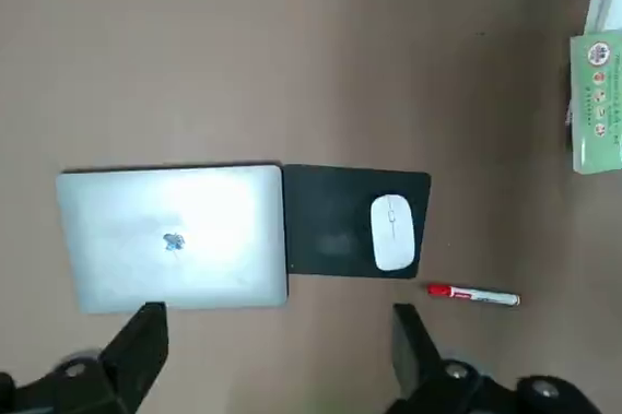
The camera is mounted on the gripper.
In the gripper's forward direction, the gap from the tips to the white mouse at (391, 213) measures 42 centimeters.
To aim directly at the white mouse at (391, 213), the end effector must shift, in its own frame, down.
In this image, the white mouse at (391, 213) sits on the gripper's right.
